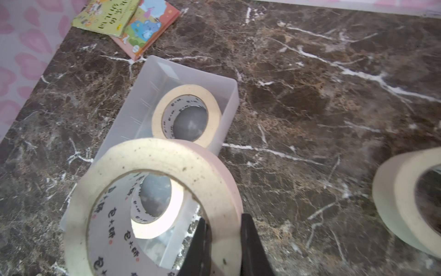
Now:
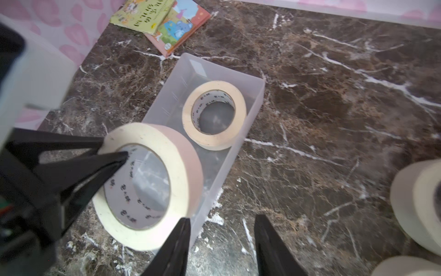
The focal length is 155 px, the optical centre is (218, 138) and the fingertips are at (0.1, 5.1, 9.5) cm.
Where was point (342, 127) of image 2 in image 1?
[321, 124]
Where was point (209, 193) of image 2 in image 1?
[187, 206]
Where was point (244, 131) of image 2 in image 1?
[221, 136]
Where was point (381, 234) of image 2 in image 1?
[366, 234]
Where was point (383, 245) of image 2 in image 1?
[368, 245]
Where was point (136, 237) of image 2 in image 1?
out of view
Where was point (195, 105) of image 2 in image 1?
[165, 113]
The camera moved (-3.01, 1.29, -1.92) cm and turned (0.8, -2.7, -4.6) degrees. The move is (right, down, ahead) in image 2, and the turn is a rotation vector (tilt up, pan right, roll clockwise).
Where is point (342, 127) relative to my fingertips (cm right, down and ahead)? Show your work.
Match in image 1: (321, 124)
Lens distortion: small
Corrected for the turn = (321, 124) rotated by (-0.8, 2.7, 4.6) degrees = (333, 135)
Parallax in x = 333 - 342 = -9 px, too small to triangulate
Depth by eye ≈ 25.6 cm
Right of the camera ≈ 20.6 cm
Down from the camera ≈ -1.7 cm
Offset = (right, down, depth) - fingertips = (20.6, -1.7, 25.6) - (0.1, 5.1, 9.5) = (20.5, -6.8, 16.1) cm
Between the fingers? no
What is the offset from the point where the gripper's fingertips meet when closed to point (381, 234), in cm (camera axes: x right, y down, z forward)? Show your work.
Match in image 1: (366, 234)
Lens distortion: small
Corrected for the turn = (366, 234) rotated by (-0.8, 2.7, 4.6) degrees = (373, 254)
Parallax in y = 254 - 234 = 20 px
Pixels from centre = 254 - 138 = 116 px
Depth = (focal length × move down - pixels from centre × move ahead) / parallax = (155 × 1.29 - 116 × (-1.92)) / 20 = (199.95 - (-222.72)) / 20 = 422.67 / 20 = 21.1 cm
Right of the camera ≈ 22.4 cm
Down from the camera ≈ 12.3 cm
Offset = (right, down, depth) - fingertips = (22.4, 12.3, 21.1) - (0.1, 5.1, 9.5) = (22.3, 7.2, 11.6) cm
Between the fingers? no
